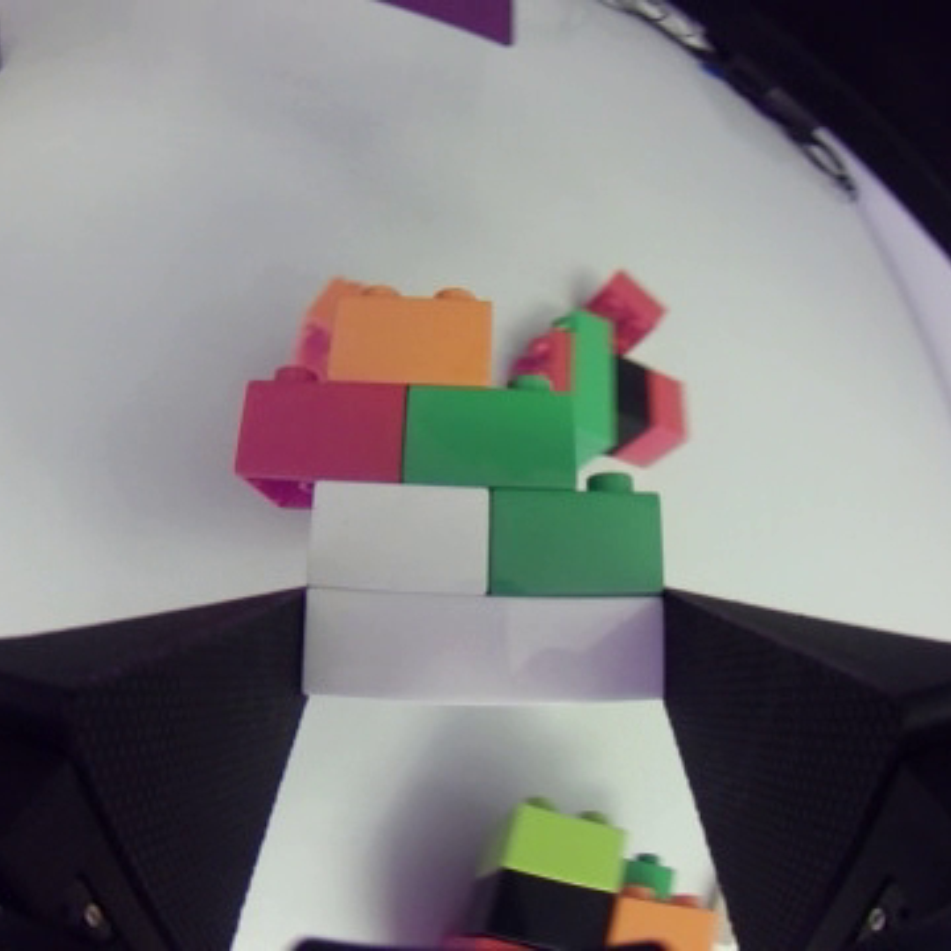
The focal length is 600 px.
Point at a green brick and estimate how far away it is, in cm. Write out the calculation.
Pixel: (574, 540)
Endpoints: (493, 537), (660, 532)
Apparent size = sqrt((660 - 493)^2 + (537 - 532)^2) = 167 px
True size: about 3.2 cm
Distance from the camera = focal length * true size / apparent size = 600 * 3.2 / 167 = 11.5 cm
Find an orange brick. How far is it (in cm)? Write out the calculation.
Pixel: (402, 339)
Endpoints: (331, 336), (490, 336)
Apparent size = 490 - 331 = 159 px
True size: about 3.3 cm
Distance from the camera = focal length * true size / apparent size = 600 * 3.3 / 159 = 12.5 cm
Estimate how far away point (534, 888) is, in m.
0.119
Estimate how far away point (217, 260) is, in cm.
22.3
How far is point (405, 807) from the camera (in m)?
0.166
